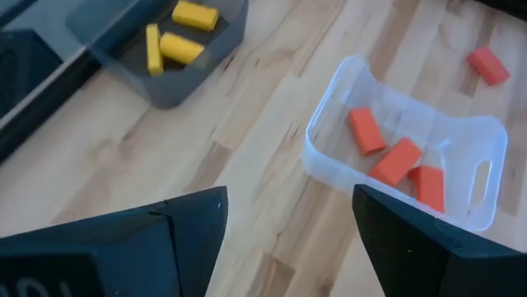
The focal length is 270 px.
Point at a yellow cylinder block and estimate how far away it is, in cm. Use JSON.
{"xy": [179, 49], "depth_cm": 35.8}
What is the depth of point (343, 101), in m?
0.382
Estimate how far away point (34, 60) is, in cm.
70.5
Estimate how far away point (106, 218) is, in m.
0.061
